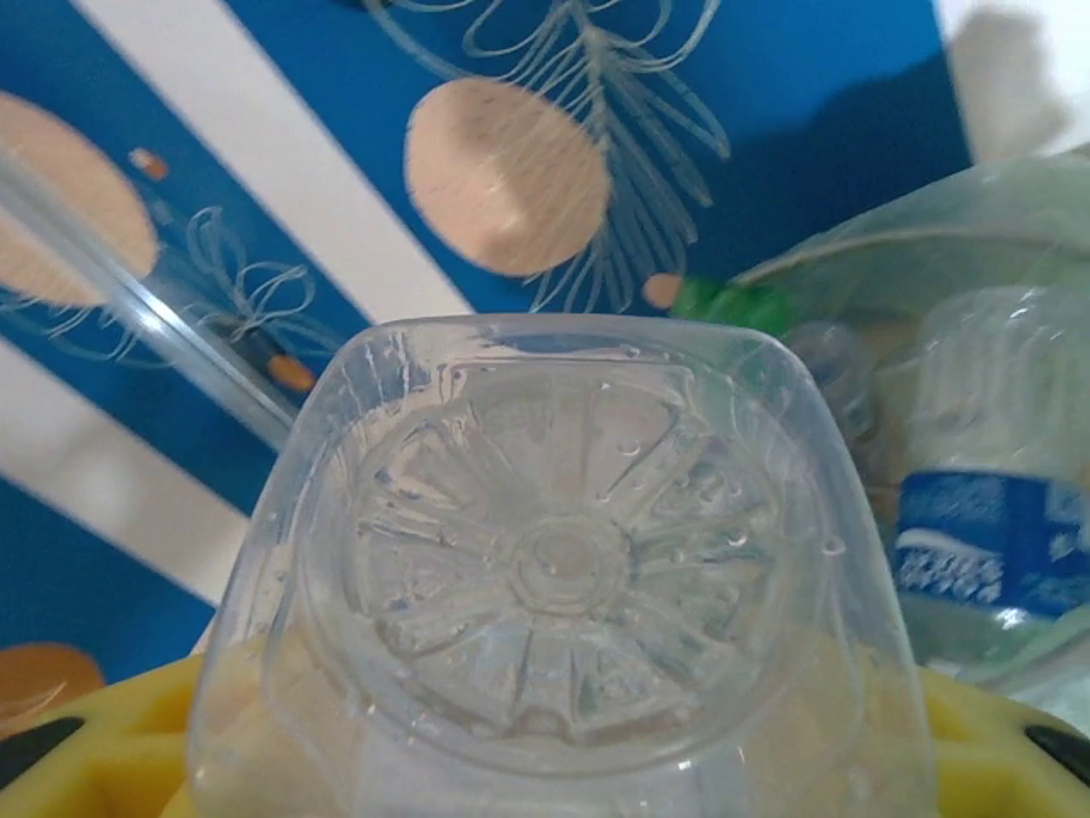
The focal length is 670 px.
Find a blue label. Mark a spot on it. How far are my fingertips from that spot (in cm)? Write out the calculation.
Where the fingertips would meet: pixel (551, 648), depth ≈ 9.4 cm
Blue label: pixel (990, 541), depth ≈ 22.8 cm
Forward = object depth - fingertip depth = 22.8 - 9.4 = 13.4 cm
Right of the fingertips ≈ 15.3 cm
Down from the fingertips ≈ 1.2 cm
Straight-line distance = sqrt(forward^2 + right^2 + down^2) = sqrt(13.4^2 + 15.3^2 + 1.2^2) = 20.4 cm
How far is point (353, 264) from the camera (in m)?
0.648
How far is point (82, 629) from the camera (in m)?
0.697
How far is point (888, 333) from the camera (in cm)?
36.2
